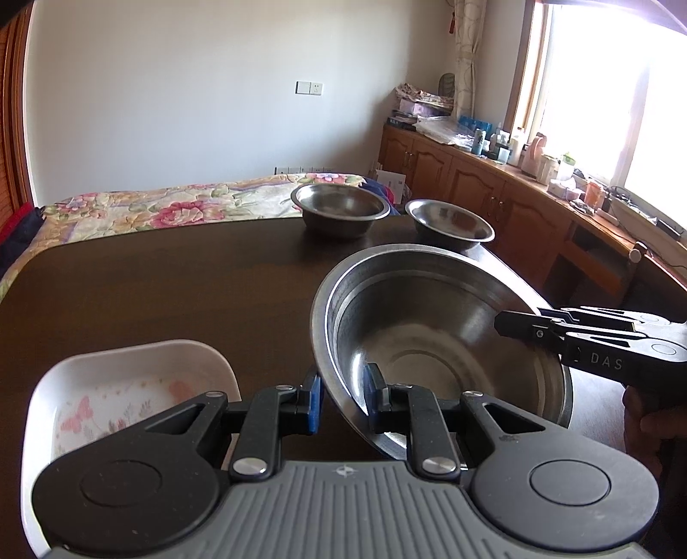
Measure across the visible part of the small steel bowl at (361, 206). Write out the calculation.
True span ≈ 10.9 cm
Opposite edges: (294, 203), (381, 218)
Span in the image = √((381 − 294)² + (218 − 203)²) = 88 px
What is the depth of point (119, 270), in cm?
29.2
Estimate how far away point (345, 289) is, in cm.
19.3
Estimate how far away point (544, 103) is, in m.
1.357
